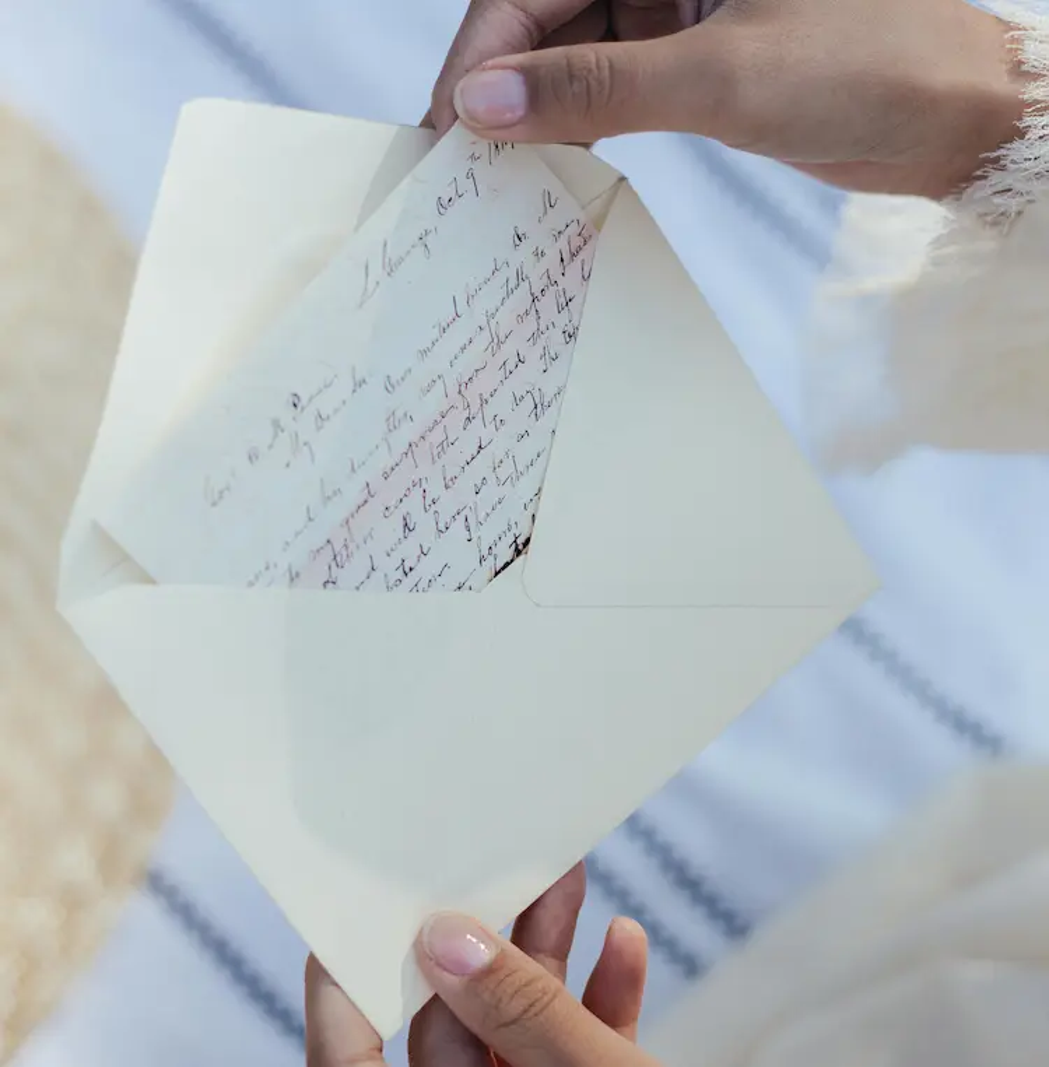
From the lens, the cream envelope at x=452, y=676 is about 38cm away.
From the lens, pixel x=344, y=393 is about 37cm away.
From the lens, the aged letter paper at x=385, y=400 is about 37cm away.
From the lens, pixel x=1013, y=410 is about 45cm away.
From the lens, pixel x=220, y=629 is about 36cm away.
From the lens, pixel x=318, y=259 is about 38cm away.
